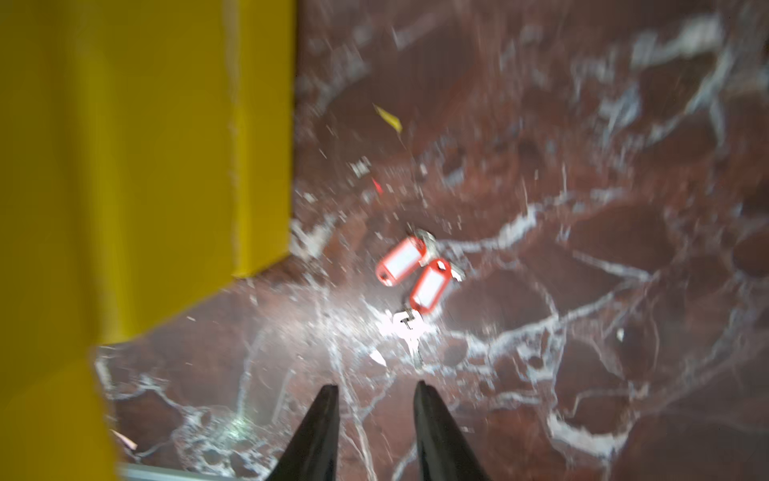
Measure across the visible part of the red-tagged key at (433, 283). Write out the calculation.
True span ≈ 4.9 cm
Edges: (411, 307), (451, 265)
Span in the image = √((451 − 411)² + (307 − 265)²) = 58 px
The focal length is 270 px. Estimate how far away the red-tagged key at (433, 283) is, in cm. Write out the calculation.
Distance = focal length × true span ÷ span in the image = 270 × 4.9 ÷ 58 = 22.8 cm
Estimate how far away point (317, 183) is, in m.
0.23
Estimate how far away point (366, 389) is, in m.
0.26
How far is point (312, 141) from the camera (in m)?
0.23
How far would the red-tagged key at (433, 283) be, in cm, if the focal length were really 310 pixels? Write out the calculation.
Distance = focal length × true span ÷ span in the image = 310 × 4.9 ÷ 58 = 26.2 cm
